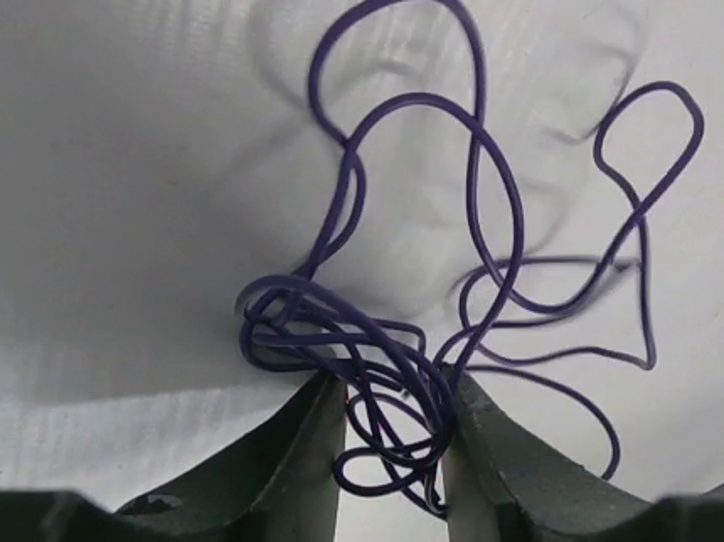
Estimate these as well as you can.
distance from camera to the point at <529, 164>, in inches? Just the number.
5.3
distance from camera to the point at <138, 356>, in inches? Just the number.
4.3
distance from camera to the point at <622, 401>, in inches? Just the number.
10.1
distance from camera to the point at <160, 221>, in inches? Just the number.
3.8
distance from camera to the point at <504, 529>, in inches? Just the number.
2.3
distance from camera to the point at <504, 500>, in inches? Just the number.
2.8
